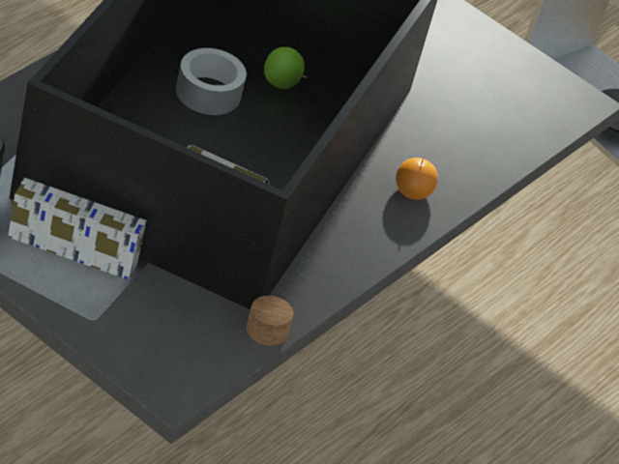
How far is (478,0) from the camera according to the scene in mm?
5191

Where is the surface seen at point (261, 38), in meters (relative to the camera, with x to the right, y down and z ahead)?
(-0.077, -0.310, 3.841)

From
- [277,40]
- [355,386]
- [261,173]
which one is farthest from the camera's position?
[355,386]

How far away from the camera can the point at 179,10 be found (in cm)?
384.1

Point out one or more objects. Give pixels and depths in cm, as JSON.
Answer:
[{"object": "box", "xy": [76, 228], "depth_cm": 335.0}]

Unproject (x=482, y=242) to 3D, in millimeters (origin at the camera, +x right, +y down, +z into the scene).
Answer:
(333, 20, 4621)

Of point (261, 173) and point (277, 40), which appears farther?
point (277, 40)

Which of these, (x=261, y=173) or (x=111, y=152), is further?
(x=261, y=173)

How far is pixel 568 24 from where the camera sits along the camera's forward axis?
5.014 m

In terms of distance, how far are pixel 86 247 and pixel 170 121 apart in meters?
0.354

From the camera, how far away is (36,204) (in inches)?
131.61

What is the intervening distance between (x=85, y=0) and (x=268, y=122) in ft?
4.329

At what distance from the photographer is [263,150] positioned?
364.3 cm

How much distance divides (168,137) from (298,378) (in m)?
0.778

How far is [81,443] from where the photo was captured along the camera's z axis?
4044 millimetres

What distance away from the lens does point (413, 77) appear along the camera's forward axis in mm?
3799

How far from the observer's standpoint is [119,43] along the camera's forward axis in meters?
3.603

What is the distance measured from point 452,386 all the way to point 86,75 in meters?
1.117
